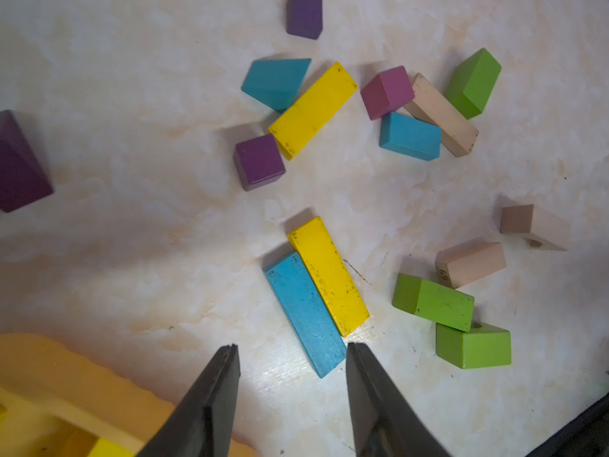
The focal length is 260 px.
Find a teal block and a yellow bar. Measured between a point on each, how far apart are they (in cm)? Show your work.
Teal block: at (273, 82), depth ≈ 20.6 cm
Yellow bar: at (312, 242), depth ≈ 21.1 cm
Gap in the image plane ≈ 12.2 cm
Depth gap = 21.1 − 20.6 = 0.5 cm
Total distance = √(gap in the image plane² + depth gap²) = √(12.2² + 0.5²) = 12.2 cm
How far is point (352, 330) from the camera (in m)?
0.215
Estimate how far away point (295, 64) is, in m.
0.200
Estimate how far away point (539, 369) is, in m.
0.292
